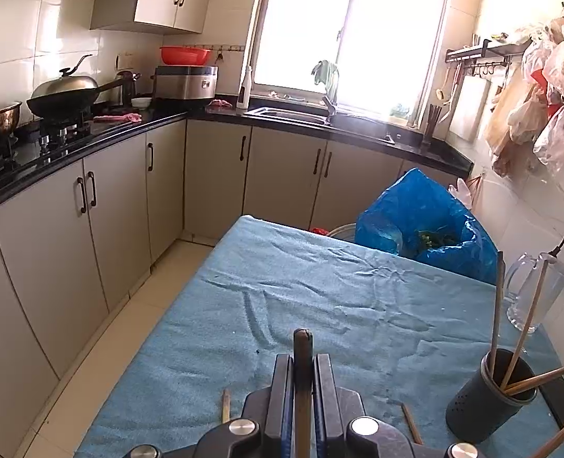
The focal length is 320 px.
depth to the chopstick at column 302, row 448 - 104 millimetres
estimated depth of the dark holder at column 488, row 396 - 249 millimetres
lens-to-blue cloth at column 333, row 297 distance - 491 millimetres
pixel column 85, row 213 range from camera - 960 millimetres
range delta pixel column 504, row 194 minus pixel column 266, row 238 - 375 millimetres
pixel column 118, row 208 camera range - 1170 millimetres
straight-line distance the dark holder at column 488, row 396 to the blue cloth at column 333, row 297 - 285 millimetres
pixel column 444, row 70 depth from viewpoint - 1620 millimetres
